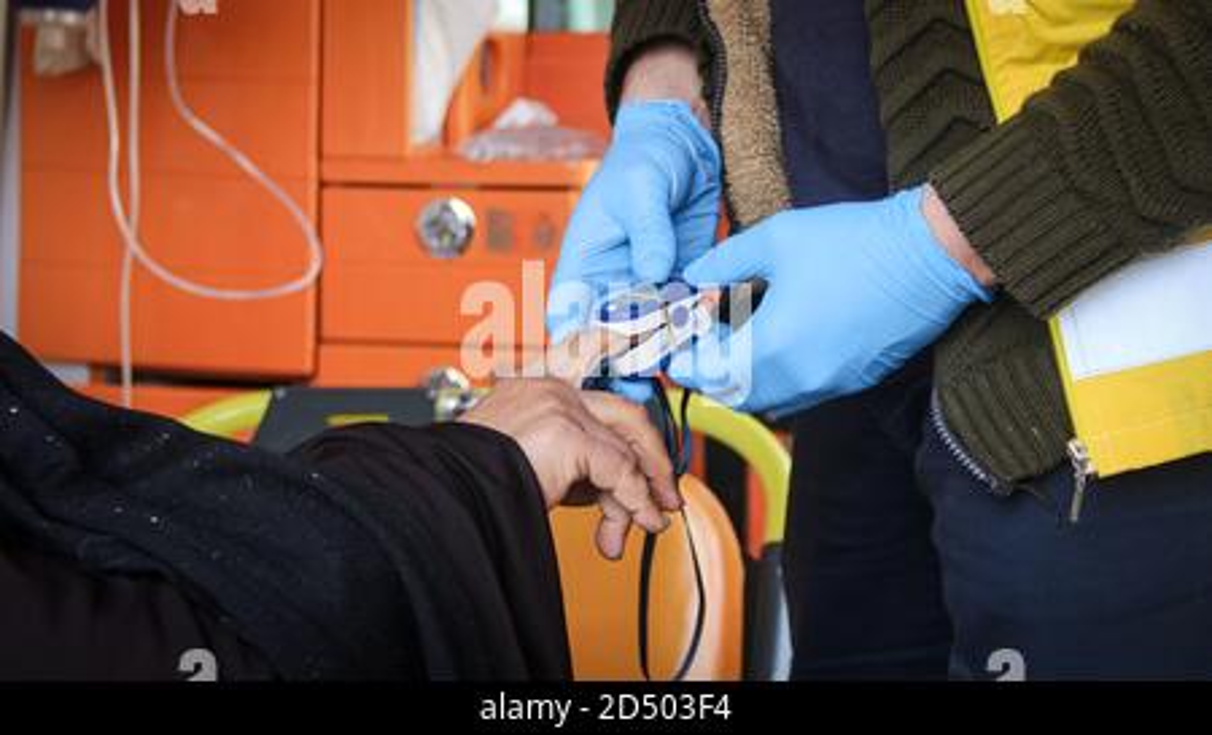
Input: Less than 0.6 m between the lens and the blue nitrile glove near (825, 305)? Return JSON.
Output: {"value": false}
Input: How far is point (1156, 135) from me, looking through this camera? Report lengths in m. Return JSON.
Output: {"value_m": 1.23}
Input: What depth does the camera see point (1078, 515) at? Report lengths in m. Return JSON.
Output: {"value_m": 1.28}
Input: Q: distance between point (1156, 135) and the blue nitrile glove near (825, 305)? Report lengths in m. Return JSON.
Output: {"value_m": 0.18}
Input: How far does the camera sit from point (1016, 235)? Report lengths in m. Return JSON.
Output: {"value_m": 1.25}
